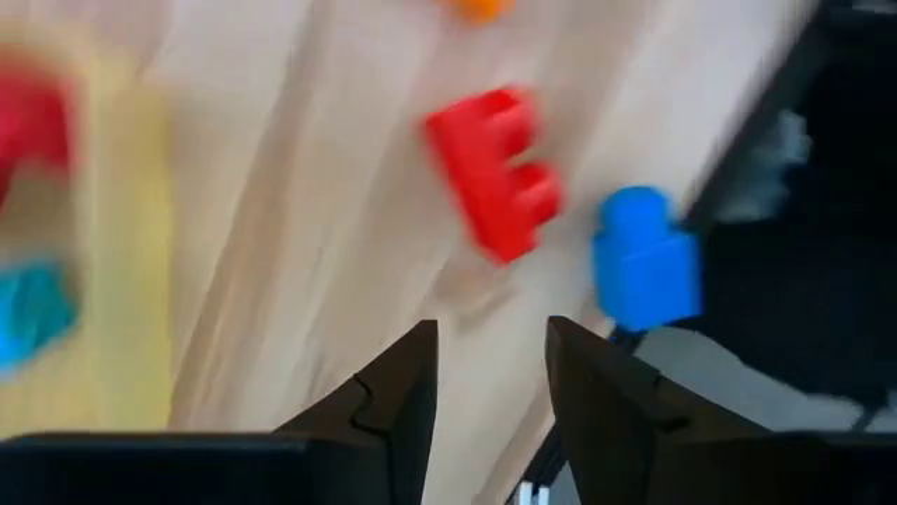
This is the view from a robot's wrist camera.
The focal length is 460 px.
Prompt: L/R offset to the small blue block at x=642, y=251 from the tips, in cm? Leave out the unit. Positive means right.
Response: 6.9

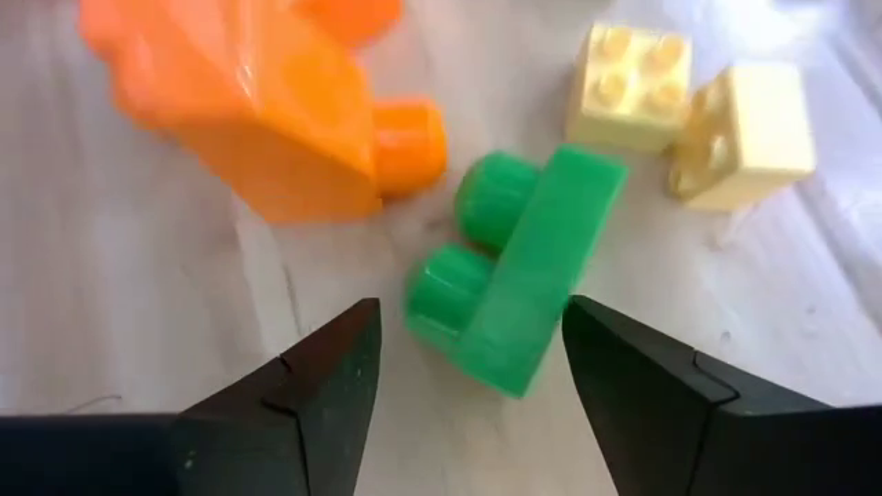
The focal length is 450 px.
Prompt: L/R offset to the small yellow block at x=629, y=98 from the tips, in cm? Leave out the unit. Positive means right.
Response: 4.6

